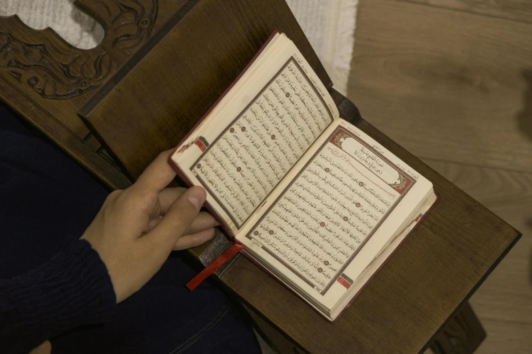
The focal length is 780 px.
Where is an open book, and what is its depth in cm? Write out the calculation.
Location: (300, 180)
Edge pixels: (227, 90), (374, 273)
Apparent span = sqrt((374 - 227)^2 + (273 - 90)^2) = 235 px
Real span ≈ 23.5 cm
Distance = focal length * real span / apparent span = 780 * 23.5 / 235 = 78.0 cm
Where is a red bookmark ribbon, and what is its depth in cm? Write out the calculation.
Location: (215, 265)
Edge pixels: (188, 287), (241, 243)
Apparent span = sqrt((241 - 188)^2 + (287 - 243)^2) = 69 px
Real span ≈ 6.9 cm
Distance = focal length * real span / apparent span = 780 * 6.9 / 69 = 78.0 cm
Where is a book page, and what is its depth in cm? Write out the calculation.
Location: (257, 135)
Edge pixels: (209, 202), (308, 66)
Apparent span = sqrt((308 - 209)^2 + (202 - 66)^2) = 168 px
Real span ≈ 16.3 cm
Distance = focal length * real span / apparent span = 780 * 16.3 / 168 = 75.7 cm
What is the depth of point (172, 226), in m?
0.716
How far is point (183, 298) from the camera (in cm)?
85.4
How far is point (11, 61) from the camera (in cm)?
80.0
